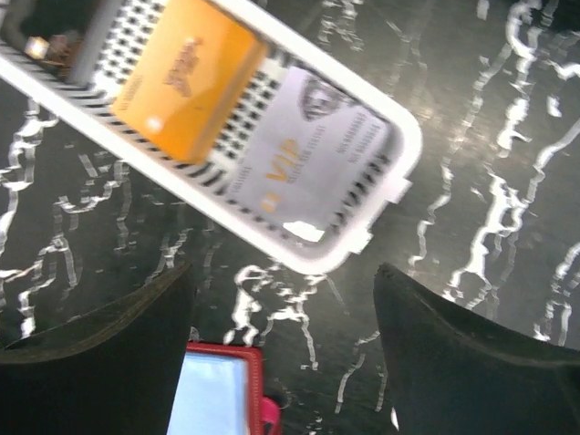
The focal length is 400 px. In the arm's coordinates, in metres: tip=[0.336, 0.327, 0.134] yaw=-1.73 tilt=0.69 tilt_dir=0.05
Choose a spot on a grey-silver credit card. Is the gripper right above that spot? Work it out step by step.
Grey-silver credit card: pixel (318, 138)
Spot straight below the gripper: (310, 220)
Offset right in the picture ≈ 0.005 m
Offset up in the picture ≈ 0.048 m
Picture right, in the arm's axes = (cos(yaw), sin(yaw)) = (cos(-1.73), sin(-1.73)) = (-0.159, -0.987)
Picture up, in the arm's axes = (-sin(yaw), cos(yaw)) = (0.987, -0.159)
Move = offset right * picture right + offset up * picture up = 0.005 * (-0.159, -0.987) + 0.048 * (0.987, -0.159) = (0.047, -0.013) m
New position = tip + move = (0.336, 0.327) + (0.047, -0.013) = (0.383, 0.314) m
Length of the move = sqrt(0.047^2 + (-0.013)^2) = 0.049 m
Lined up (within 0.02 m)? 0.049 >= 0.02, so no
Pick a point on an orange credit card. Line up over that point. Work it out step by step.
Orange credit card: pixel (203, 56)
Spot straight below the gripper: (310, 220)
Offset right in the picture ≈ -0.061 m
Offset up in the picture ≈ 0.096 m
Picture right, in the arm's axes = (cos(yaw), sin(yaw)) = (cos(-1.73), sin(-1.73)) = (-0.159, -0.987)
Picture up, in the arm's axes = (-sin(yaw), cos(yaw)) = (0.987, -0.159)
Move = offset right * picture right + offset up * picture up = -0.061 * (-0.159, -0.987) + 0.096 * (0.987, -0.159) = (0.104, 0.045) m
New position = tip + move = (0.336, 0.327) + (0.104, 0.045) = (0.440, 0.372) m
Length of the move = sqrt(0.104^2 + 0.045^2) = 0.113 m
Lined up already (within 0.02 m)? 0.113 >= 0.02, so no
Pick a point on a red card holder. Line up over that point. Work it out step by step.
Red card holder: pixel (246, 353)
Spot straight below the gripper: (310, 220)
Offset right in the picture ≈ -0.049 m
Offset up in the picture ≈ -0.106 m
Picture right, in the arm's axes = (cos(yaw), sin(yaw)) = (cos(-1.73), sin(-1.73)) = (-0.159, -0.987)
Picture up, in the arm's axes = (-sin(yaw), cos(yaw)) = (0.987, -0.159)
Move = offset right * picture right + offset up * picture up = -0.049 * (-0.159, -0.987) + (-0.106) * (0.987, -0.159) = (-0.097, 0.065) m
New position = tip + move = (0.336, 0.327) + (-0.097, 0.065) = (0.239, 0.392) m
Length of the move = sqrt((-0.097)^2 + 0.065^2) = 0.117 m
Lined up already (within 0.02 m)? 0.117 >= 0.02, so no
